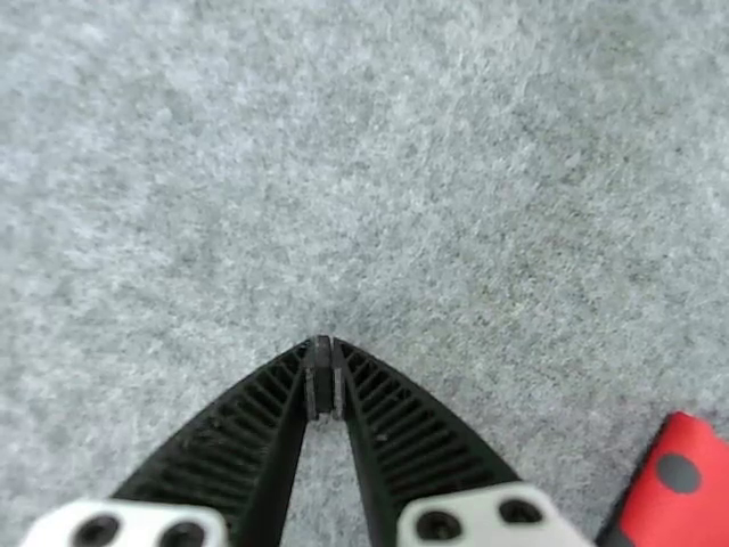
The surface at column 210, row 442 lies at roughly 3.6 inches from the camera.
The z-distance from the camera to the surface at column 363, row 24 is 5.1 inches.
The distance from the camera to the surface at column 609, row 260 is 5.8 inches.
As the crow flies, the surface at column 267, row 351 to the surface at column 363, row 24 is 3.4 inches.
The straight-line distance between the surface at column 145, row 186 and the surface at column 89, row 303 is 1.2 inches.
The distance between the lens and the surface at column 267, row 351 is 5.3 inches.
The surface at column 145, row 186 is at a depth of 5.0 inches.
